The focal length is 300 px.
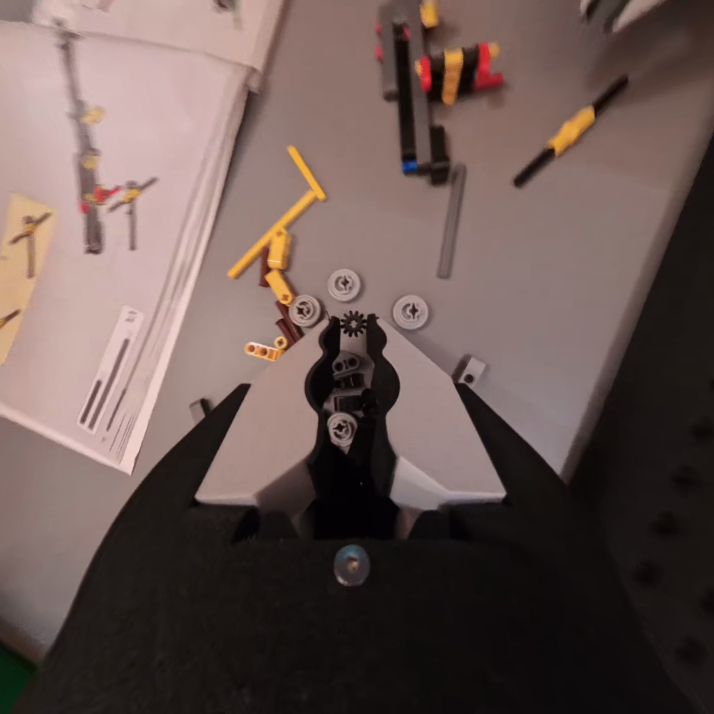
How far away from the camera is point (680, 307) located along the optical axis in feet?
0.43

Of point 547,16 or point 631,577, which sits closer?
point 631,577

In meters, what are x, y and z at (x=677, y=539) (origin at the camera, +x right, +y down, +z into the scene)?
(0.132, 0.075, 0.123)

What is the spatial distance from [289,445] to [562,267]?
16.2 cm

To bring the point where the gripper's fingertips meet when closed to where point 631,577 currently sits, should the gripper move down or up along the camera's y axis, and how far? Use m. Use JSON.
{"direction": "down", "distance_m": 0.107}

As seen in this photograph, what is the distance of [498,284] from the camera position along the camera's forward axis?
16.0 cm

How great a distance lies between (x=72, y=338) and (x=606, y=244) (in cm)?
32.7

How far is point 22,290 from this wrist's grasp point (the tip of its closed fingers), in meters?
0.24

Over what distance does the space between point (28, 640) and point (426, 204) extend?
37.7 cm

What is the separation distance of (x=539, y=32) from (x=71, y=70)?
11.07 inches

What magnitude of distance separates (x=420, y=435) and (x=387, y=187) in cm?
15.2

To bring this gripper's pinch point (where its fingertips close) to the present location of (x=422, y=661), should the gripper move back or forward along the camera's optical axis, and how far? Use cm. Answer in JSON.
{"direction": "back", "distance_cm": 11.3}

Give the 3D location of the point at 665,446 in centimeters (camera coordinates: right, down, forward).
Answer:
(13.0, 3.8, 12.6)

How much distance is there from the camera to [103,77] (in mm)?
189

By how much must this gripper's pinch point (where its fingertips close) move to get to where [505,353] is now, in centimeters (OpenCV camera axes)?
(7.8, 1.2, 0.5)

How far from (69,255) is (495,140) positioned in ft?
0.92

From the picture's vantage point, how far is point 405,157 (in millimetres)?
168

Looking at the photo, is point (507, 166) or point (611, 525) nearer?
point (611, 525)

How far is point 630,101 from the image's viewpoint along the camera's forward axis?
0.504 ft

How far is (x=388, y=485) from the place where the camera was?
73mm

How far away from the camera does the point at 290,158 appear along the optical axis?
18.5 cm

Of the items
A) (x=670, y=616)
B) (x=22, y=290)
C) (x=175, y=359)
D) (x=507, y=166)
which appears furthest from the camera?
(x=22, y=290)

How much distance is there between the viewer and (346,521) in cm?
16.1

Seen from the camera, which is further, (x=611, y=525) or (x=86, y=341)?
(x=86, y=341)

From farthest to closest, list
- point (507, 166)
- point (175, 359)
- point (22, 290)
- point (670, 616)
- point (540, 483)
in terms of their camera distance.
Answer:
point (22, 290) → point (175, 359) → point (507, 166) → point (670, 616) → point (540, 483)

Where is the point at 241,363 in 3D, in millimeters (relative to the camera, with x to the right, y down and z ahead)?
(-70, 4, 183)

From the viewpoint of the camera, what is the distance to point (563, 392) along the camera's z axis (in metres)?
0.15
